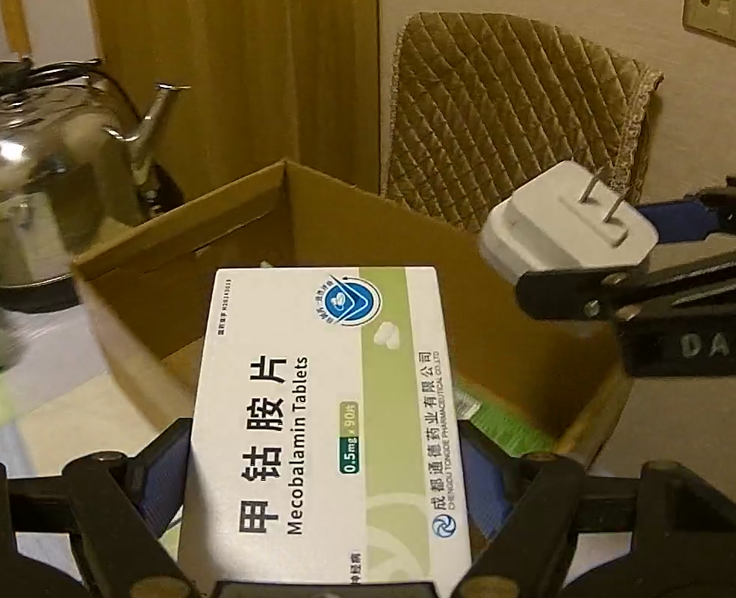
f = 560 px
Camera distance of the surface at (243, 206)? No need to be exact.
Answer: Approx. 467 mm.
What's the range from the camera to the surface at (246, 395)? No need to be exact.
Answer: Approx. 145 mm.
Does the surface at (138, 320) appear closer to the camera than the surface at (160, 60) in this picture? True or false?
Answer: True.
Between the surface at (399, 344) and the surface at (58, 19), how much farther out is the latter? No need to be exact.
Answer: Approx. 490 mm.
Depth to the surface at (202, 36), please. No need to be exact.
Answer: Approx. 686 mm.
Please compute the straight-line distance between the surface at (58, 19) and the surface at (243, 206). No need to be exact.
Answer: Approx. 497 mm.
